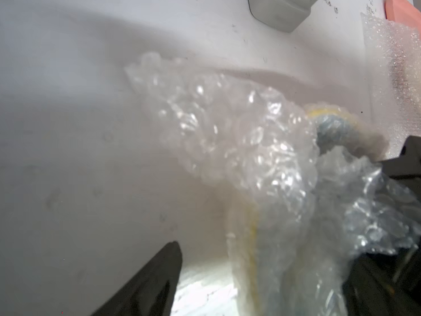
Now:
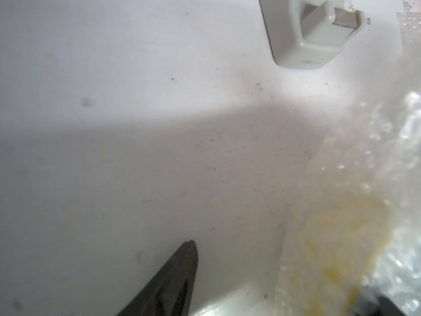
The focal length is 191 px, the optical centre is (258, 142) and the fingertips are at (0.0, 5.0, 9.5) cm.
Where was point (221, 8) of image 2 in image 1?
out of view
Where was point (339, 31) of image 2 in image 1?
out of view
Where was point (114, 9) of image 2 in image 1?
out of view
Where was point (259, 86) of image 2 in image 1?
[234, 28]
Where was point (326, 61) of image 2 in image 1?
[295, 24]
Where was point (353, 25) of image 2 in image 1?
out of view
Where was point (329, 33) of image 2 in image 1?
out of view
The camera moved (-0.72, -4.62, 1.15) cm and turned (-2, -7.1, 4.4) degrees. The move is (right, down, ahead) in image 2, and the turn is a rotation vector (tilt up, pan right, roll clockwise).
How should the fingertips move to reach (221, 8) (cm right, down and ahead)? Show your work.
Match in image 1: out of view, so can't triangulate
Depth by eye ≈ 11.7 cm
Right of the camera ≈ -2.2 cm
Down from the camera ≈ -7.7 cm
From the fingertips = (right, down, depth) - fingertips = (-2.2, -7.7, 11.7) - (0.0, 5.0, 9.5) = (-2.2, -12.7, 2.2) cm
Between the fingers? no
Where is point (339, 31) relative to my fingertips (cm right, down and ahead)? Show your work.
Match in image 1: out of view, so can't triangulate
Depth by eye ≈ 11.5 cm
Right of the camera ≈ 4.9 cm
Down from the camera ≈ -6.3 cm
From the fingertips = (right, down, depth) - fingertips = (4.9, -6.3, 11.5) - (0.0, 5.0, 9.5) = (4.9, -11.3, 2.0) cm
Between the fingers? no
